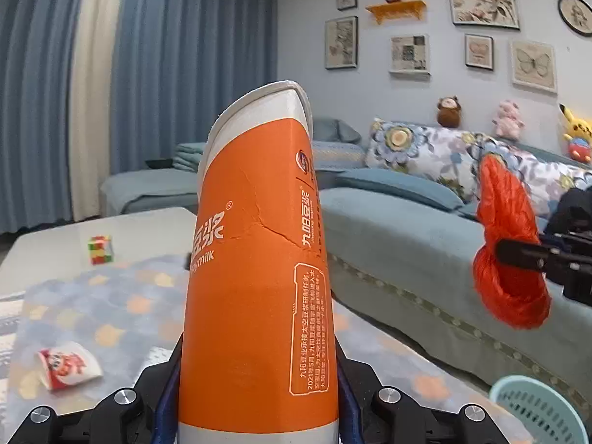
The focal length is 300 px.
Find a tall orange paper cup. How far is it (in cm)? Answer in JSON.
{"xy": [256, 283], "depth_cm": 8.7}
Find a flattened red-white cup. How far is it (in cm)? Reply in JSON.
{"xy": [69, 364], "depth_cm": 30.2}
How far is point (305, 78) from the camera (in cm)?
220.0
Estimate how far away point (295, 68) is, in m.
2.255
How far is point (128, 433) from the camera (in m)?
0.064
